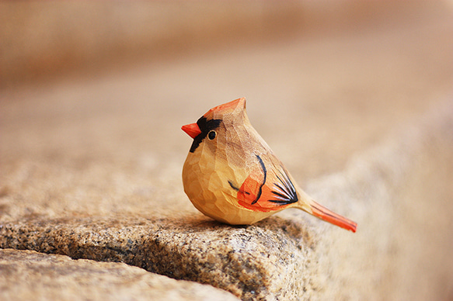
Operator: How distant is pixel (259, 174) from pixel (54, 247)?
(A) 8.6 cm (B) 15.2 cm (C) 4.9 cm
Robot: A
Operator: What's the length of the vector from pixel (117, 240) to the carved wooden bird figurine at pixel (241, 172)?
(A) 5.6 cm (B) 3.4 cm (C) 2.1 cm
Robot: A
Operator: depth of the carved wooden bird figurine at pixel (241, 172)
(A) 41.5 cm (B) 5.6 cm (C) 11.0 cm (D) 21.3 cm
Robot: D
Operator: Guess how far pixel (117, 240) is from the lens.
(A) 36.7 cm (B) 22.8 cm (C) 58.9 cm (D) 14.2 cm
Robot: B
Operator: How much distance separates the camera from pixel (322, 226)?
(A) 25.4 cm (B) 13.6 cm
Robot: A
